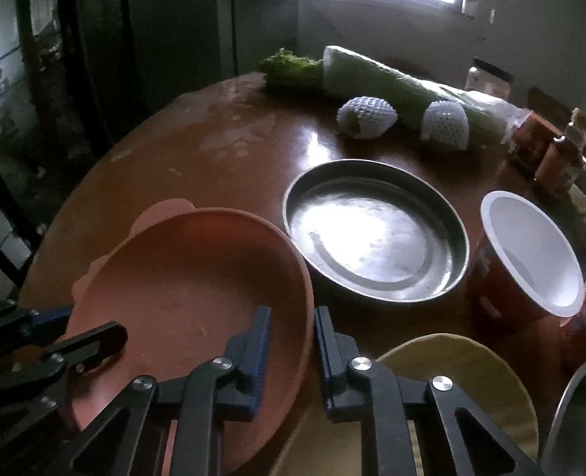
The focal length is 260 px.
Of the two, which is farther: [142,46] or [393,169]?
[142,46]

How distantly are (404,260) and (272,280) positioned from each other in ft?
0.316

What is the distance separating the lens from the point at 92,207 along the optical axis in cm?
20.9

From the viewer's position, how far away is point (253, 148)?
0.269 metres

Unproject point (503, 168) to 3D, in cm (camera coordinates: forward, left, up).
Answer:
(28.5, -30.7, 10.4)

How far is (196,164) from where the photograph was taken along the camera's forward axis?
0.819ft

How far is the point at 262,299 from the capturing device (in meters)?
0.144

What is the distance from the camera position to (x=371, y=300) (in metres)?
0.131

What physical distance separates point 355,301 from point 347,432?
0.078 m

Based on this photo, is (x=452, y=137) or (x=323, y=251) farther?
(x=452, y=137)

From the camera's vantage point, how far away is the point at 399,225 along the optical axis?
19.8cm

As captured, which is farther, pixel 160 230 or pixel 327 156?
pixel 327 156

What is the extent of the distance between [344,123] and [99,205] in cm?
27.9

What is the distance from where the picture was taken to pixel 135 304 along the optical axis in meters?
0.138

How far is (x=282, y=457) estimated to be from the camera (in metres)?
0.074

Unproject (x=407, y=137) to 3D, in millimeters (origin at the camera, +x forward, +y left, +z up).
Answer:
(307, -151, 134)

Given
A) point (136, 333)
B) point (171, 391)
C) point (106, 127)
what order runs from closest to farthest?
point (171, 391) → point (136, 333) → point (106, 127)

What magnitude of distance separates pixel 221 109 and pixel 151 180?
18.1 centimetres

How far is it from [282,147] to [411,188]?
13.9 centimetres

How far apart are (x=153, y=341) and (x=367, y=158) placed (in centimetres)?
25.3

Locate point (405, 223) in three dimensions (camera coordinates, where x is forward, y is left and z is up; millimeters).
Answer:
(200, -91, 12)

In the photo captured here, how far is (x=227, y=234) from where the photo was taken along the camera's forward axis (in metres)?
0.159

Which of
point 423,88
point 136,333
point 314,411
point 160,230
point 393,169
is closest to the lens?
point 314,411
